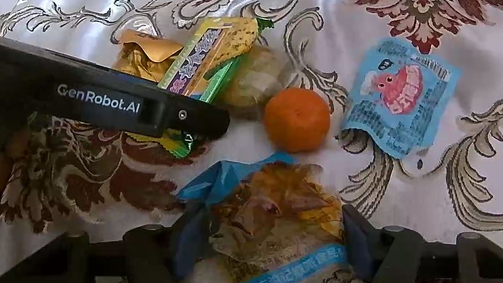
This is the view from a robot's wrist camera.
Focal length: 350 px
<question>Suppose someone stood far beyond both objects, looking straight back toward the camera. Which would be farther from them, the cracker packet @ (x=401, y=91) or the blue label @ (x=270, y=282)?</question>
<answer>The blue label.</answer>
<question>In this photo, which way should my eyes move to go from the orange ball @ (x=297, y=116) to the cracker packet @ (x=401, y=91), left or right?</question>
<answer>Right.</answer>
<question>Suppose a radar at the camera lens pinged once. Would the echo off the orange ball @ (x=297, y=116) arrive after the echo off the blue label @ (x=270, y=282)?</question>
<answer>Yes.</answer>
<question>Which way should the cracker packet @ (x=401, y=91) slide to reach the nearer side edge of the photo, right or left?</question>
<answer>Right.</answer>
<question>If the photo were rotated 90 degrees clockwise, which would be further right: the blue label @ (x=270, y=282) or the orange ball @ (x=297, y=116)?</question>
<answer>The orange ball.</answer>
